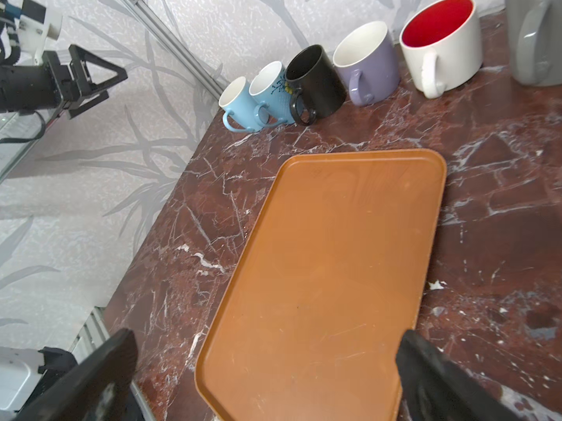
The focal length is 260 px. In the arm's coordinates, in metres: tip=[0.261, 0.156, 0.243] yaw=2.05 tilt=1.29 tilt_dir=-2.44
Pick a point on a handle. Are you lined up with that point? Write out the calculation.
Handle: at (531, 76)
Going straight down, the gripper lands at: (422, 403)
Error right in the image: about 0.204 m
Error up in the image: about 0.222 m
Image right, in the arm's axes = (cos(yaw), sin(yaw)) = (cos(2.05), sin(2.05)) = (-0.461, 0.887)
Image up, in the arm's axes = (-sin(yaw), cos(yaw)) = (-0.887, -0.461)
Move = error right * image right + error up * image up = 0.204 * (-0.461, 0.887) + 0.222 * (-0.887, -0.461) = (-0.291, 0.079) m
New position = tip + move = (0.261, 0.156) + (-0.291, 0.079) = (-0.030, 0.235) m
Distance to move = sqrt((-0.291)^2 + 0.079^2) = 0.302 m
Lined up (within 0.02 m)? 0.302 >= 0.02, so no
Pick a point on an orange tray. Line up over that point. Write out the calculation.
Orange tray: at (317, 310)
Going straight down, the gripper lands at: (422, 403)
Error right in the image: about -0.085 m
Error up in the image: about 0.092 m
Image right, in the arm's axes = (cos(yaw), sin(yaw)) = (cos(2.05), sin(2.05)) = (-0.461, 0.887)
Image up, in the arm's axes = (-sin(yaw), cos(yaw)) = (-0.887, -0.461)
Move = error right * image right + error up * image up = -0.085 * (-0.461, 0.887) + 0.092 * (-0.887, -0.461) = (-0.042, -0.118) m
New position = tip + move = (0.261, 0.156) + (-0.042, -0.118) = (0.219, 0.038) m
Distance to move = sqrt((-0.042)^2 + (-0.118)^2) = 0.125 m
Lined up before the move (within 0.02 m)? 0.125 >= 0.02, so no
